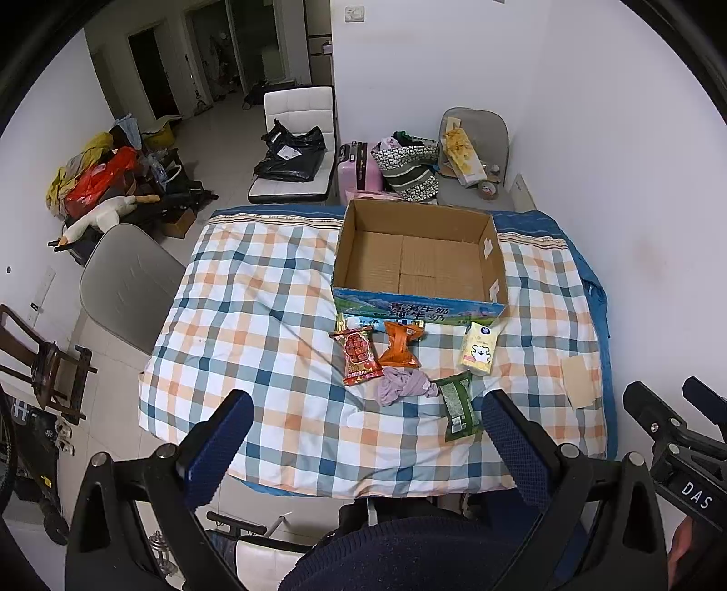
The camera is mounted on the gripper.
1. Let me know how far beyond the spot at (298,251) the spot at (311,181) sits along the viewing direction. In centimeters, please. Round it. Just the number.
62
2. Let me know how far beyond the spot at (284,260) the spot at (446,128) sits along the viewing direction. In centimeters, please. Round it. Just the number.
51
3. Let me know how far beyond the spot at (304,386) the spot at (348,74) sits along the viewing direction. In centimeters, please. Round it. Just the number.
53
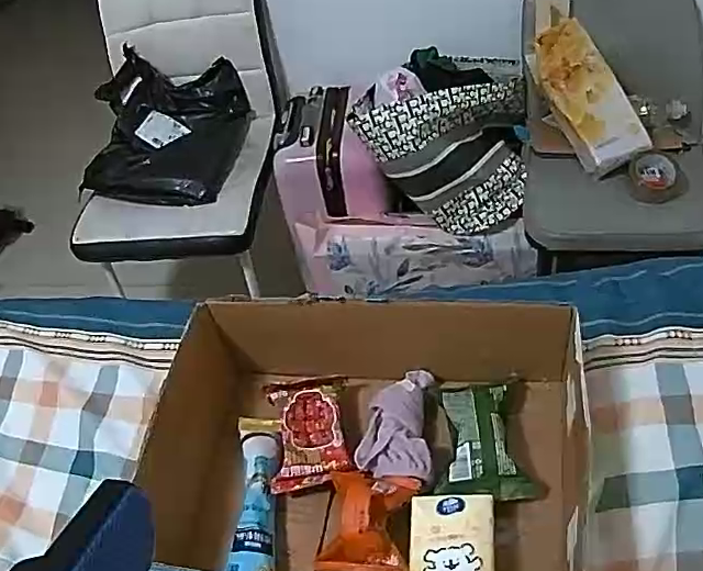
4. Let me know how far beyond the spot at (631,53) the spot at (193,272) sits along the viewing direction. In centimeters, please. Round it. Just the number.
59
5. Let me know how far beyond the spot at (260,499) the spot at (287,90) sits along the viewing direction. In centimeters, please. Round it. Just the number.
101
